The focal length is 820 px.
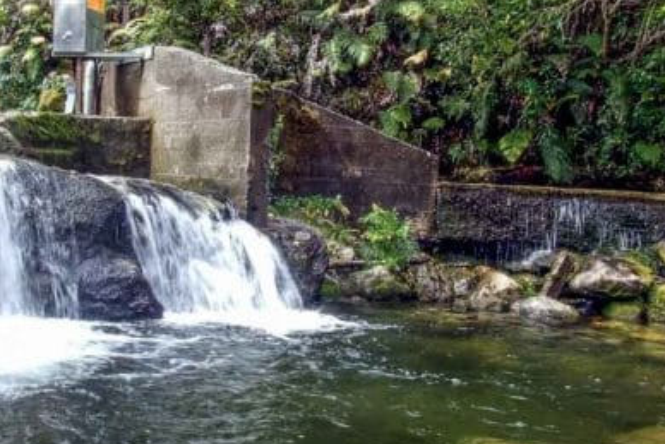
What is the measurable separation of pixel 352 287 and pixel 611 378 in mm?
5122

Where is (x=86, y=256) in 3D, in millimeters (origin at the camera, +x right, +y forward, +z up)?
(-2907, 9445, -399)

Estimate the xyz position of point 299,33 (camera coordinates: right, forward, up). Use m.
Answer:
(-0.72, 17.09, 3.81)

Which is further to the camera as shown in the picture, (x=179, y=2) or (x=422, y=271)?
(x=179, y=2)

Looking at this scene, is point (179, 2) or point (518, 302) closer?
point (518, 302)

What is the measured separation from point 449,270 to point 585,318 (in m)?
2.25

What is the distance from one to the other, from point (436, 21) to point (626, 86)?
3.68 meters

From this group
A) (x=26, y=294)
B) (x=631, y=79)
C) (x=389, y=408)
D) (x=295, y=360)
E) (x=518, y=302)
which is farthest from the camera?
(x=631, y=79)

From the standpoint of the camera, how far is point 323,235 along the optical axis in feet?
42.4

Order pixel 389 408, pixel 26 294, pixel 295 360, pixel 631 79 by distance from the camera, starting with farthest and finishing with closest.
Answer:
pixel 631 79 → pixel 26 294 → pixel 295 360 → pixel 389 408

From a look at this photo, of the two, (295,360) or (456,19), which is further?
(456,19)

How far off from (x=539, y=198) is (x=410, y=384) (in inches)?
327

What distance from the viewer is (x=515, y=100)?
1629 cm

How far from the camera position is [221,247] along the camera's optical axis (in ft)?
35.5

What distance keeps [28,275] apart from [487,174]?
9.44m

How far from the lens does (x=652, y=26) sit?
1636cm

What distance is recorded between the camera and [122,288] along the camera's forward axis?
9.31 m

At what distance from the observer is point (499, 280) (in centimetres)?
1267

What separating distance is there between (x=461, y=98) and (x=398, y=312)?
636cm

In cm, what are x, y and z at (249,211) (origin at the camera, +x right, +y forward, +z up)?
(-123, 1202, 15)

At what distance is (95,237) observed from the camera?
9566 millimetres

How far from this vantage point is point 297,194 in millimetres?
14015

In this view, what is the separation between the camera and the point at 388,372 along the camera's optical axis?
7.35m
